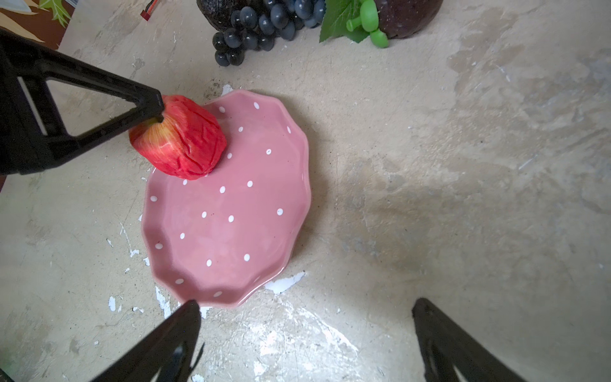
Relative to my fingers, the pink polka-dot fruit bowl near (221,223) is on my left.
The fingertips would come level with the pink polka-dot fruit bowl after a forward move of 11.2 cm.
